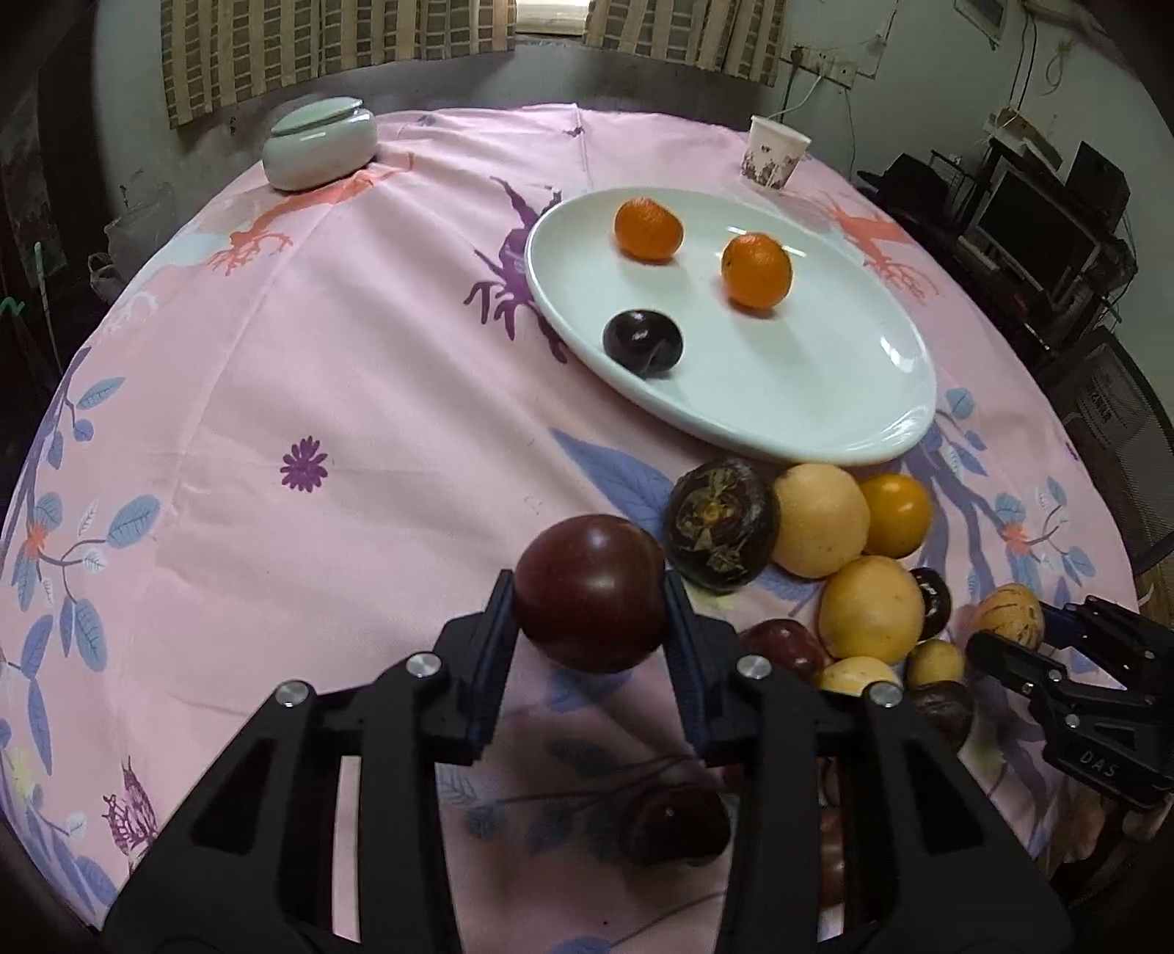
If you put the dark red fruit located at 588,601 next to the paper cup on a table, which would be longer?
paper cup
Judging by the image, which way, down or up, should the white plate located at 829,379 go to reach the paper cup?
up
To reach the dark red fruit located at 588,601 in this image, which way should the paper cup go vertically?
down
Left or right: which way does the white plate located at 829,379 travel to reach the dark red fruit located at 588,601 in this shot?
left
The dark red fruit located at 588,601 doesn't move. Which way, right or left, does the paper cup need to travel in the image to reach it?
left
